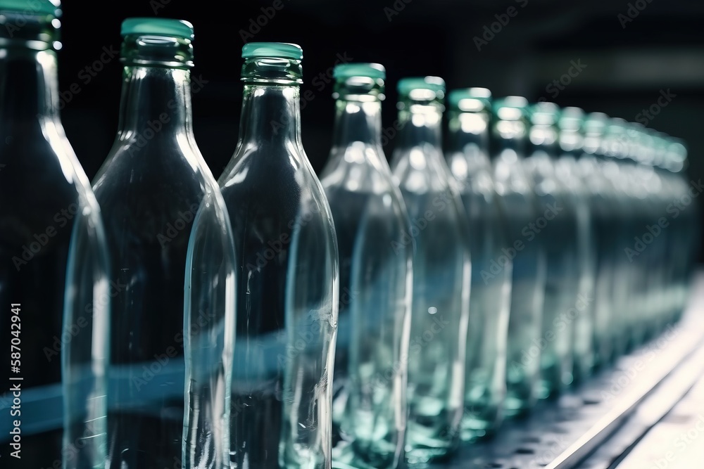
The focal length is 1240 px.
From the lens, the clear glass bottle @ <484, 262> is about 85.9 centimeters away.
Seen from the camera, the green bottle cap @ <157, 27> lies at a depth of 58.4 centimeters.
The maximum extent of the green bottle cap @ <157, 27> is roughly 3.3 centimeters.
